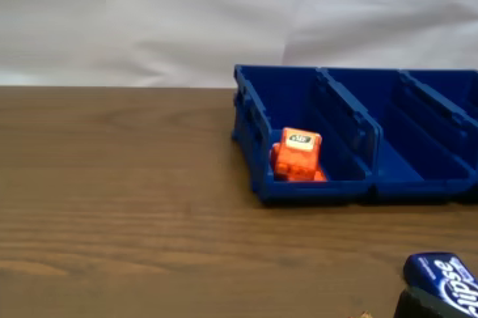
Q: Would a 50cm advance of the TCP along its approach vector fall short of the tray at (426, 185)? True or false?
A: false
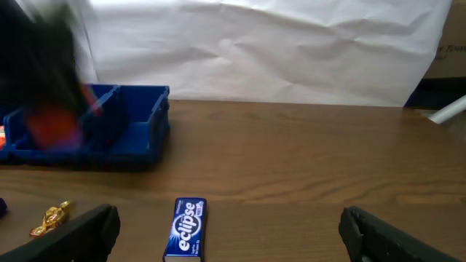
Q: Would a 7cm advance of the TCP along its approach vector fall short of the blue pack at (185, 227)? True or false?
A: true
